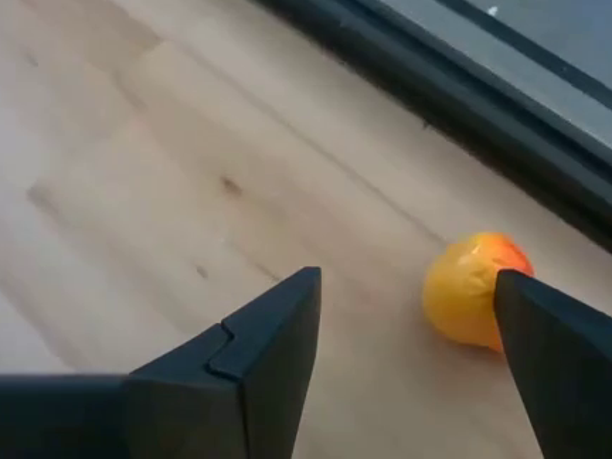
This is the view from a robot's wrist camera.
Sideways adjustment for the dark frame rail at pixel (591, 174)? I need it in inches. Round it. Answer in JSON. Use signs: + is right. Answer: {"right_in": 2}
